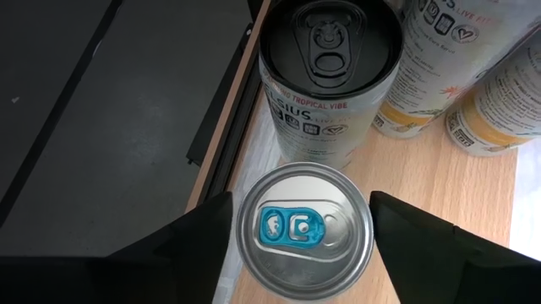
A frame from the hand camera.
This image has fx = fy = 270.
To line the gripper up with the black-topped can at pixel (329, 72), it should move 1 cm to the right and 5 cm up.
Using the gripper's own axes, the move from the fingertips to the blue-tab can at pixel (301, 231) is 0 cm to the right, 1 cm down and 1 cm back.
